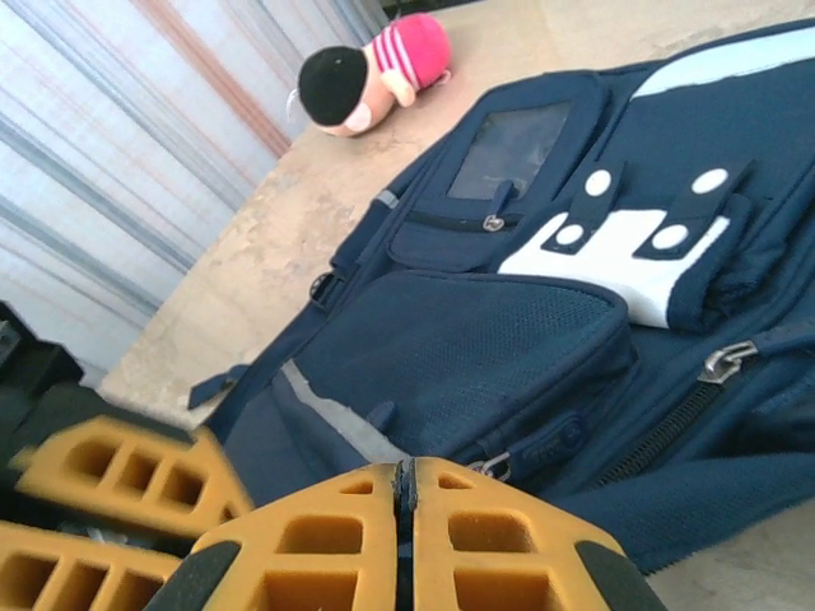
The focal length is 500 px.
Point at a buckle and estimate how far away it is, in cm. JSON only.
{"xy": [326, 287], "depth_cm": 40.1}
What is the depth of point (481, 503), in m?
0.073
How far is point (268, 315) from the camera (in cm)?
50.0
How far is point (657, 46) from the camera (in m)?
0.418
